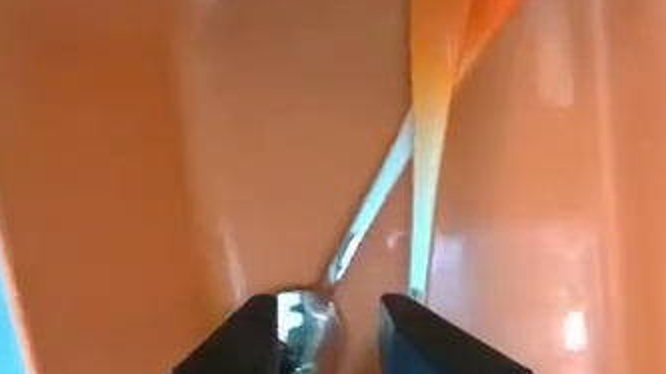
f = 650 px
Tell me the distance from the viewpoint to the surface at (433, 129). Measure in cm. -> around 17.7 centimeters
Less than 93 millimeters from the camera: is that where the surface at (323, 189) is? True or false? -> false
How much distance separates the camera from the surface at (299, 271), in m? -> around 0.197 meters
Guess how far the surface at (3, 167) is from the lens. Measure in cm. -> around 12.7 centimeters
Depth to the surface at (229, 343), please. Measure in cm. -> around 8.2 centimeters
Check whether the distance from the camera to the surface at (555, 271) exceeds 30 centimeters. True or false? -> false
